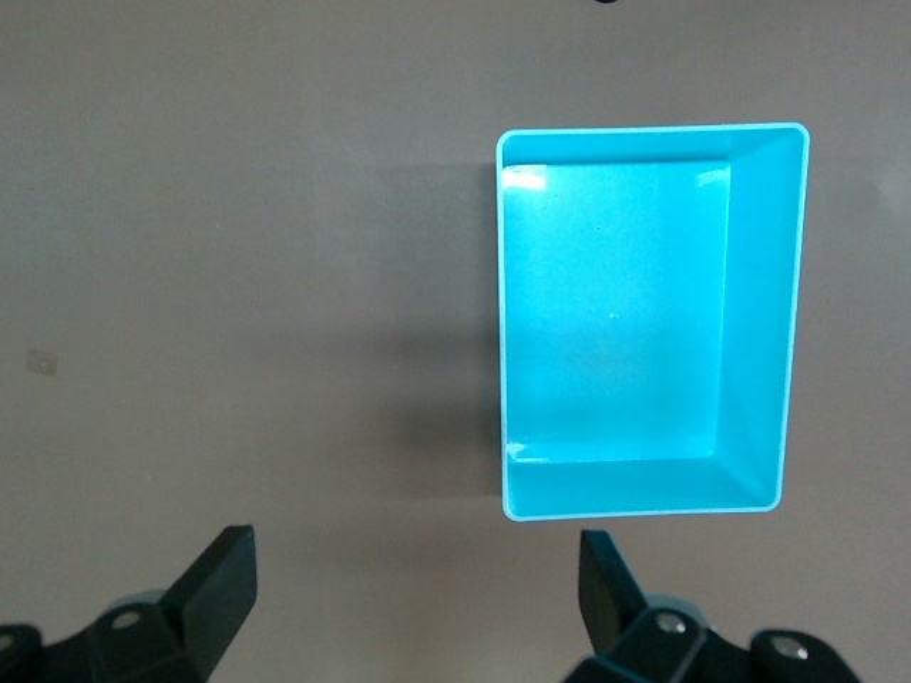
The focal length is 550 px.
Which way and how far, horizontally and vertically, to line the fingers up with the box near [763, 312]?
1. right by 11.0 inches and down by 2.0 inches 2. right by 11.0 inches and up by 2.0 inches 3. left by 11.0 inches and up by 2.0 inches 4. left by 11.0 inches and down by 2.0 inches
2. right by 11.0 inches and up by 2.0 inches
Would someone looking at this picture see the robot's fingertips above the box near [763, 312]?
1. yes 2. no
2. no
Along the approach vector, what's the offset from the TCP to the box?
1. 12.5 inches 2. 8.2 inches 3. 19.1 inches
1. 12.5 inches
